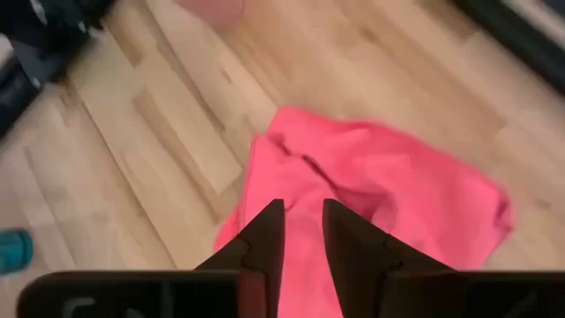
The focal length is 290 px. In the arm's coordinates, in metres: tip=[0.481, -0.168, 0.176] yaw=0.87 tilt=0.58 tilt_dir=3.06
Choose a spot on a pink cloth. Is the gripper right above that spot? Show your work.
Pink cloth: pixel (380, 185)
Going straight down, the gripper lands at: (356, 198)
Error right in the image ≈ 0.022 m
Error up in the image ≈ 0.012 m
Image right, in the arm's axes = (cos(yaw), sin(yaw)) = (cos(0.87), sin(0.87)) = (0.645, 0.764)
Image up, in the arm's axes = (-sin(yaw), cos(yaw)) = (-0.764, 0.645)
Move = error right · image right + error up · image up = 0.022 · (0.645, 0.764) + 0.012 · (-0.764, 0.645) = (0.005, 0.025) m
New position = tip + move = (0.481, -0.168) + (0.005, 0.025) = (0.486, -0.143) m
Distance to move = √(0.005² + 0.025²) = 0.025 m
Lined up (within 0.02 m)? 0.025 ≥ 0.02, so no
